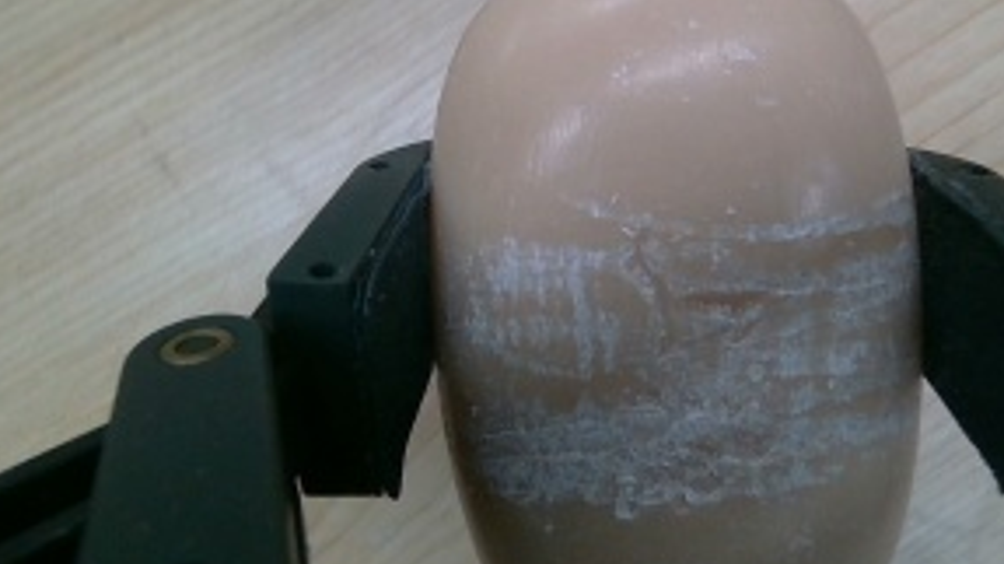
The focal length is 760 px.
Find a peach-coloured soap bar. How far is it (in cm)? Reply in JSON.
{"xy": [676, 215], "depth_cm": 6.8}
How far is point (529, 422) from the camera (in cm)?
7.3
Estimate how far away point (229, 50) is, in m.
0.147
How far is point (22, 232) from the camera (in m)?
0.148
